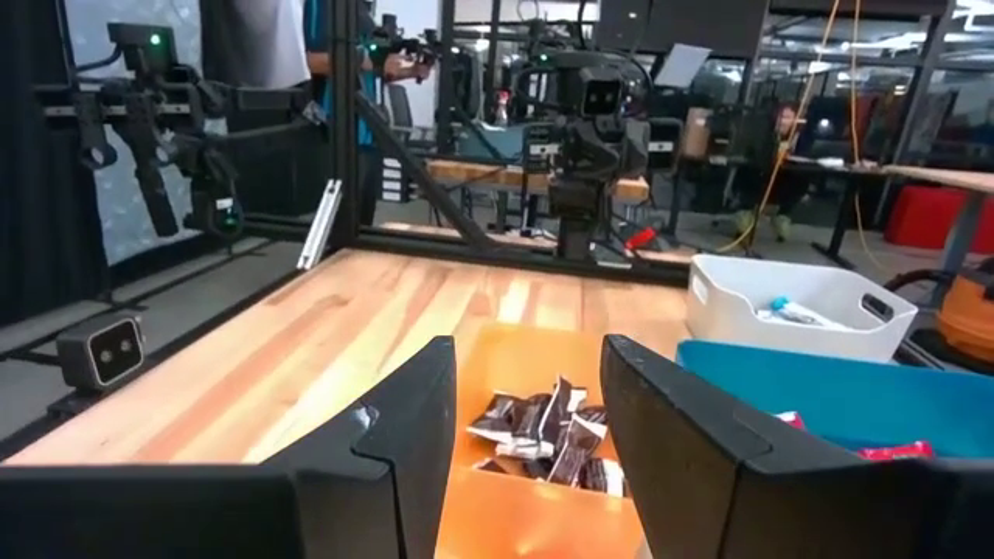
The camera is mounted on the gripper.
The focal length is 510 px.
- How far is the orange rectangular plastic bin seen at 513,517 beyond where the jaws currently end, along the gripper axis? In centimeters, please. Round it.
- 10 cm.
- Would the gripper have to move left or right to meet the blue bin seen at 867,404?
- Right.
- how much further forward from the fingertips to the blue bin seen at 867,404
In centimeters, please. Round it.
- 25 cm.
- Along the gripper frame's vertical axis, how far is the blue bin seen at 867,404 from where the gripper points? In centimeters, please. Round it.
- Down 18 cm.
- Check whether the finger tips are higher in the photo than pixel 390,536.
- Yes.
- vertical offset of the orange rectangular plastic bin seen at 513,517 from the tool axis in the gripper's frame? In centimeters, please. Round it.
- Down 15 cm.
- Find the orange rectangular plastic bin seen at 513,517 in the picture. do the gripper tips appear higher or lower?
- Higher.
